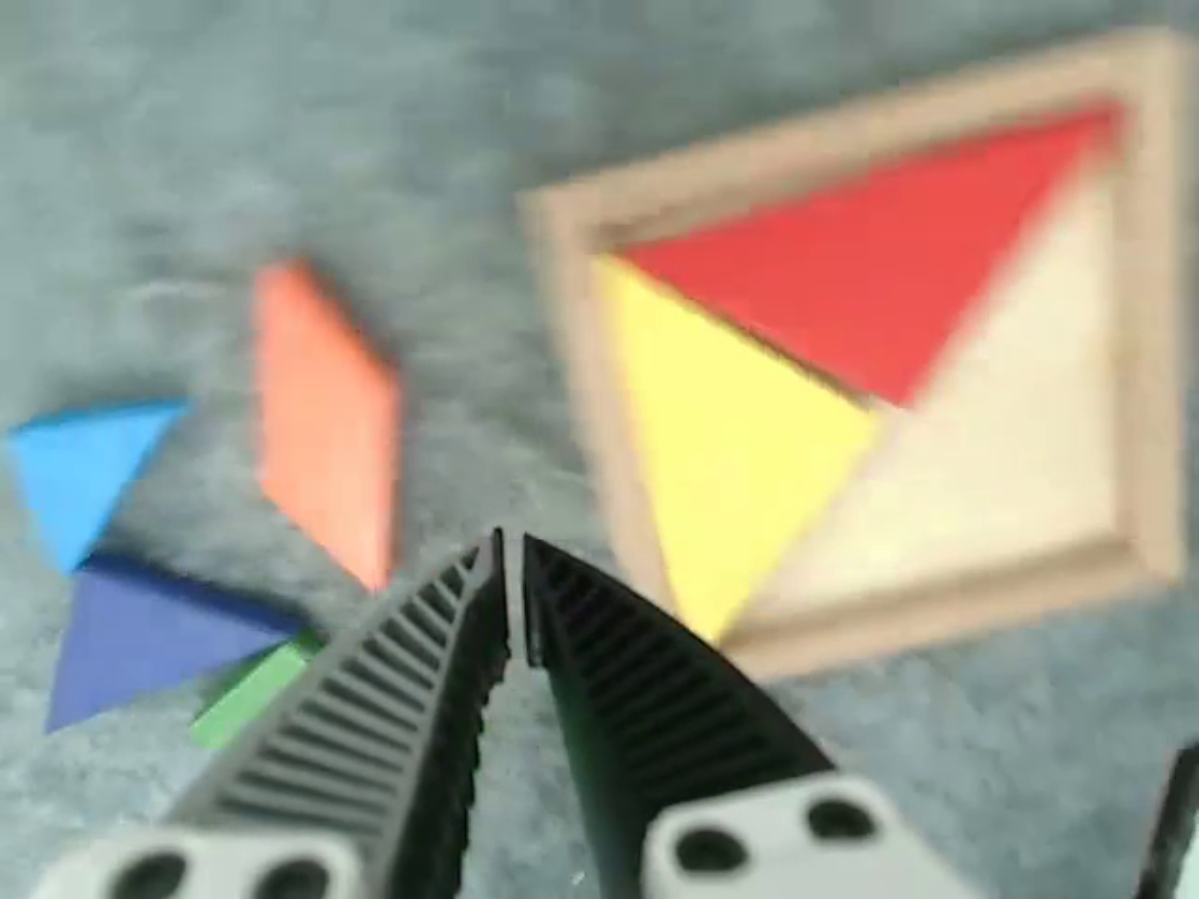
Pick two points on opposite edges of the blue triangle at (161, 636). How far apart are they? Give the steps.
Physical size ≈ 2.9 cm
Edges: (135, 563), (179, 684)
Size in the image = √((179 - 135)² + (684 - 563)²) = 129 px
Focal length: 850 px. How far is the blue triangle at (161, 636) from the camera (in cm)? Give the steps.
Distance from the camera = focal length × physical size / size in the image = 850 × 2.9 / 129 = 19.1 cm
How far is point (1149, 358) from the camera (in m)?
0.160
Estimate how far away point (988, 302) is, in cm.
16.0
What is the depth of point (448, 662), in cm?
9.6
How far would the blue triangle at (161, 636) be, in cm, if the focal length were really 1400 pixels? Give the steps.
Distance from the camera = focal length × physical size / size in the image = 1400 × 2.9 / 129 = 31.5 cm
